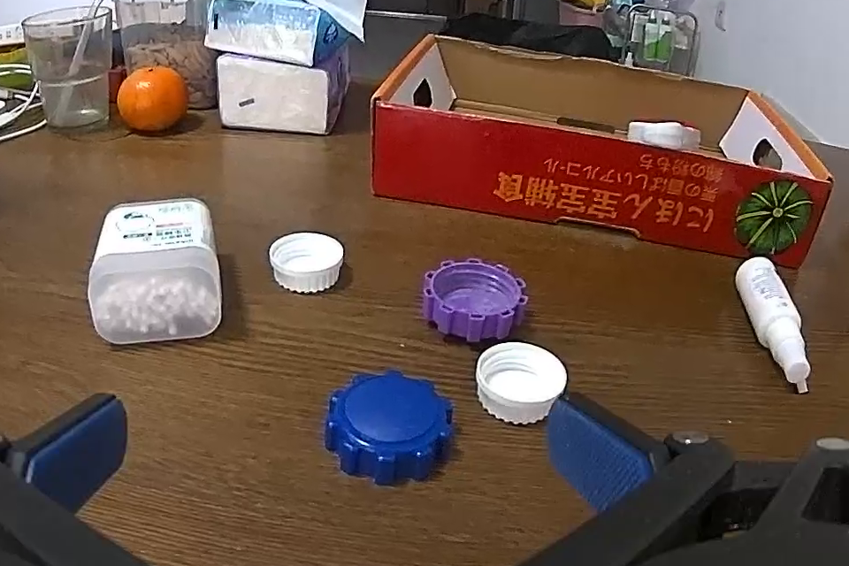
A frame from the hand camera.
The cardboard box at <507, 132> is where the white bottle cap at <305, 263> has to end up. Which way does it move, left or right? right
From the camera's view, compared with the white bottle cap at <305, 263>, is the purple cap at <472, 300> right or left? right
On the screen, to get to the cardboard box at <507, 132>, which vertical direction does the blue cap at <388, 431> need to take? up
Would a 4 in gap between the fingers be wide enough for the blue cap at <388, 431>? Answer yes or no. yes
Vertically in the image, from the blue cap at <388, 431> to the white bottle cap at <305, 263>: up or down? up
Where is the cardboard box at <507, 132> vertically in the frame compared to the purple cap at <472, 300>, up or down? up
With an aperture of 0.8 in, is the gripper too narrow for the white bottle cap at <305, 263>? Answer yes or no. yes
